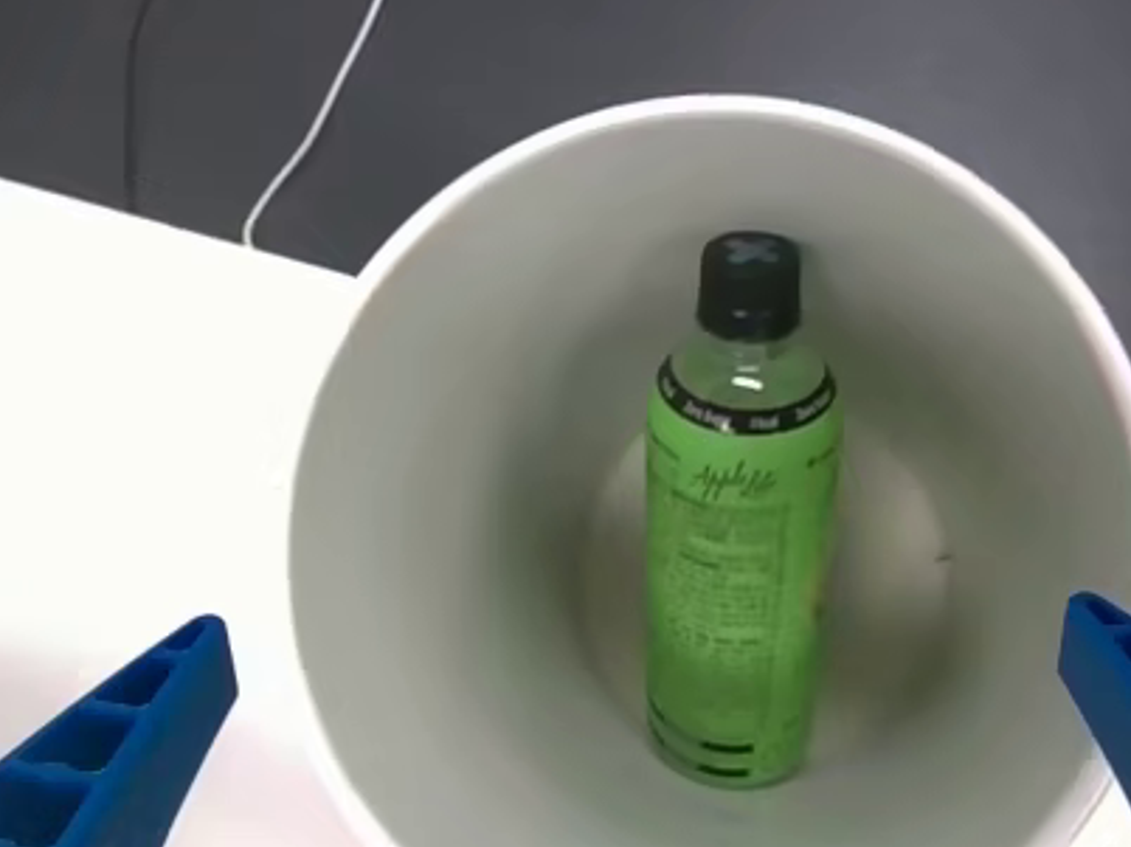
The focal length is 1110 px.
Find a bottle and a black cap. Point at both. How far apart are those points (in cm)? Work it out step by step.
Bottle: pixel (746, 437), depth: about 32.6 cm
Black cap: pixel (746, 282), depth: about 32.0 cm
Difference in the image plane: about 4.5 cm
Depth difference = 32.6 - 32.0 = 0.6 cm
Distance = sqrt(difference in the image plane^2 + depth difference^2) = sqrt(4.5^2 + 0.6^2) = 4.5 cm
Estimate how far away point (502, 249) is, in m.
0.31
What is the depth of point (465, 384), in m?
0.34
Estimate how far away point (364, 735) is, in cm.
26.5
